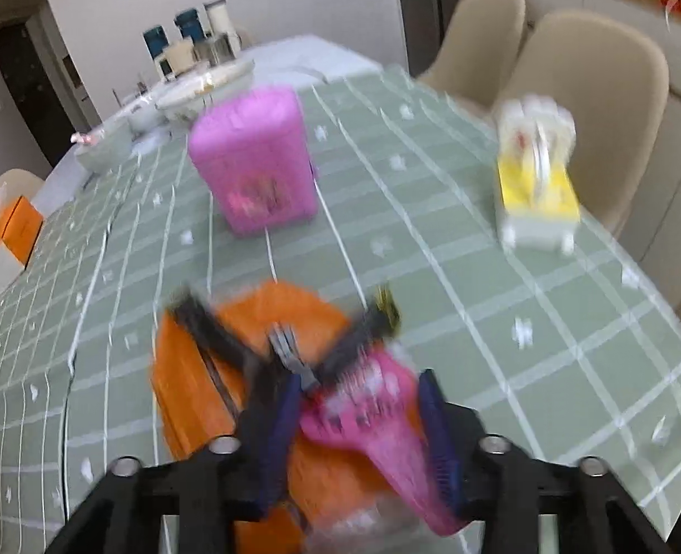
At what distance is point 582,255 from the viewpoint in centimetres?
19.3

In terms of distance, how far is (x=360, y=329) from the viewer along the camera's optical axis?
0.482 feet

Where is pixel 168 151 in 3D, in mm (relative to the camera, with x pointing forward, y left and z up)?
(442, 256, 188)

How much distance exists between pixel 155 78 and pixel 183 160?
0.670m

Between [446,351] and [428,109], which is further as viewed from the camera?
[428,109]

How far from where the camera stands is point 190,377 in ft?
0.468

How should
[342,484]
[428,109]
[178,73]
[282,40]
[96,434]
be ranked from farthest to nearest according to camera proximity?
[282,40] → [178,73] → [428,109] → [96,434] → [342,484]

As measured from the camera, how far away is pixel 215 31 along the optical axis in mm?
753

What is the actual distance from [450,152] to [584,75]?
0.569m

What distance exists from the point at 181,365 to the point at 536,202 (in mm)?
224

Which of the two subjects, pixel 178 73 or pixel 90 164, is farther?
pixel 178 73

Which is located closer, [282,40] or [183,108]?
[183,108]

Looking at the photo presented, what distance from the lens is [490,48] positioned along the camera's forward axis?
0.825m

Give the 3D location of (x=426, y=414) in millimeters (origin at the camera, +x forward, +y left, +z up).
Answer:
(95, -25, -41)

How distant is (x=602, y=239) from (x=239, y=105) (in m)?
0.278

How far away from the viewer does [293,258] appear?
24.0 cm

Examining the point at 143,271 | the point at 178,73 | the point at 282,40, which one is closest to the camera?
the point at 143,271

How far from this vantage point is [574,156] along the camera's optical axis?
62.8cm

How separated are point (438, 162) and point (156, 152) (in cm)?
42.4

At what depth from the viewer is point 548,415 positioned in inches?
5.44

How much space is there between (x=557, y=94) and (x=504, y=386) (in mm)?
767

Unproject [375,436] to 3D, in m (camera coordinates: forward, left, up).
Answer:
(0.112, -0.012, -0.056)

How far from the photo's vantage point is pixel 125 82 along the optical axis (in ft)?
4.608
